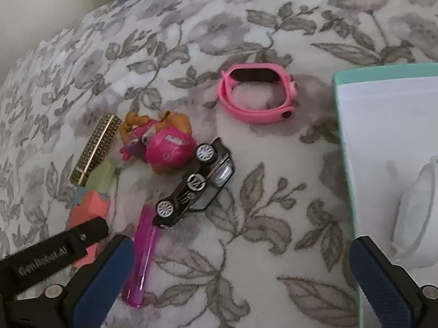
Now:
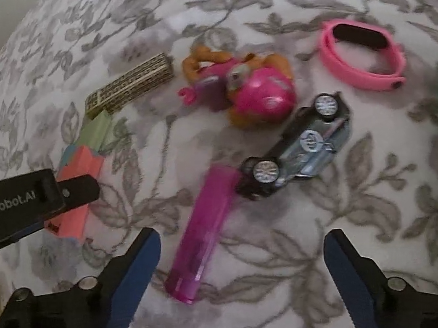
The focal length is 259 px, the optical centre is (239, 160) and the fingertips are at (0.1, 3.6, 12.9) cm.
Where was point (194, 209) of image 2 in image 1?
[135, 239]
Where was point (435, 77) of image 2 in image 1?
[331, 96]
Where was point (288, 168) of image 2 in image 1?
[181, 205]
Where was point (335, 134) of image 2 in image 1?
[218, 172]
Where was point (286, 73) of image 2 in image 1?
[183, 129]
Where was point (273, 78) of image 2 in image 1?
[170, 136]
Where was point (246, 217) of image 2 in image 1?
[170, 241]
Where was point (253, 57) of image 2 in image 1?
[168, 114]
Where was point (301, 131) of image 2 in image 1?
[189, 175]
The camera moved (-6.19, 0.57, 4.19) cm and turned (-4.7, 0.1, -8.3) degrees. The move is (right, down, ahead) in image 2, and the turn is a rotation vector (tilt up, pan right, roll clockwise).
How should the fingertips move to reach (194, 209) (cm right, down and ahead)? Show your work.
Match in image 1: (135, 239)
Lens distortion: too large to triangulate
Estimated depth ~ 14.1 cm
Right of the camera = (x - centre x) * depth / focal length = (194 - 239) * 14.1 / 259 = -2.4 cm
Down from the camera = (y - centre y) * depth / focal length = (209 - 160) * 14.1 / 259 = 2.7 cm
Offset = (right, down, depth) - fingertips = (-2.4, 2.7, 14.1) - (0.1, 3.6, 12.9) = (-2.5, -0.9, 1.2) cm
Between the fingers? maybe
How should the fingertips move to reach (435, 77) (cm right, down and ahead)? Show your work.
Match in image 1: (331, 96)
Lens distortion: too large to triangulate
Estimated depth ~ 14.0 cm
Right of the camera ~ 14.2 cm
Down from the camera ~ -6.0 cm
Offset = (right, down, depth) - fingertips = (14.2, -6.0, 14.0) - (0.1, 3.6, 12.9) = (14.1, -9.6, 1.1) cm
Between the fingers? no
